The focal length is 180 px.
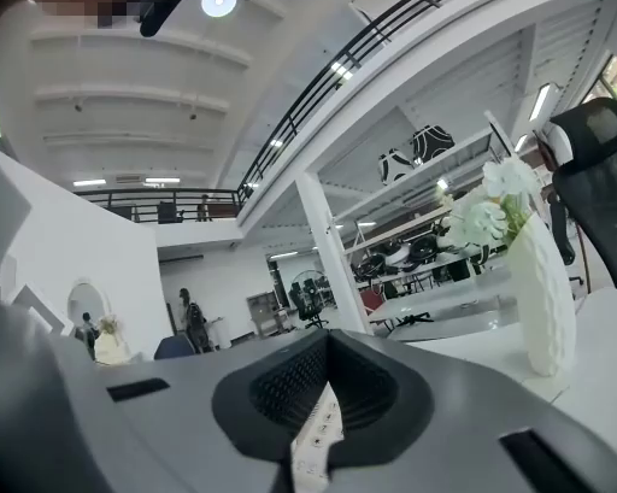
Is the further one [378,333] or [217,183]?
[217,183]

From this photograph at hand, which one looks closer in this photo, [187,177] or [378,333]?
[378,333]

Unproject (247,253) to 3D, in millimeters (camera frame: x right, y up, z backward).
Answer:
(-1801, -217, -5323)

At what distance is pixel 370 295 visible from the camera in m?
2.315

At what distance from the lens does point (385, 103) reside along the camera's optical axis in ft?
4.546

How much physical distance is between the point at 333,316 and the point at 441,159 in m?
4.802

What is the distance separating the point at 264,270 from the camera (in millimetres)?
5464

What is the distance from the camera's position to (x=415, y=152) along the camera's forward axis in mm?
1424

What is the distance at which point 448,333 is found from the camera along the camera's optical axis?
5.217 ft

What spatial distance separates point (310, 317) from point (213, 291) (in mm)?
2552

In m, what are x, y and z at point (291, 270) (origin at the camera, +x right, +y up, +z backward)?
(-0.700, -0.956, -7.210)

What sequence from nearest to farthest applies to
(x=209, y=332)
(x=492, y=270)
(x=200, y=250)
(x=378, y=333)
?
(x=492, y=270)
(x=378, y=333)
(x=209, y=332)
(x=200, y=250)

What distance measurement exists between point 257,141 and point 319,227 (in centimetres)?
551.9

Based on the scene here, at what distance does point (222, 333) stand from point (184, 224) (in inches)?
104.56

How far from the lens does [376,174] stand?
3358 mm

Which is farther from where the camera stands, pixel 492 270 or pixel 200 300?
pixel 200 300

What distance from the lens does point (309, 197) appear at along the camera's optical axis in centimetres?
228.0

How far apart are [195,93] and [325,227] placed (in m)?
5.288

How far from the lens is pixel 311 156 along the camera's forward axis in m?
2.140

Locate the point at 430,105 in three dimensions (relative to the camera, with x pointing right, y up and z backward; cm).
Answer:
(151.4, 182.2, -163.3)

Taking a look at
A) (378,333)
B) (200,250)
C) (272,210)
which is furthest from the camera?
(200,250)

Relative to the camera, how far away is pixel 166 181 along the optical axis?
555.7cm

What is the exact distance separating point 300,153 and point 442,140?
1718mm
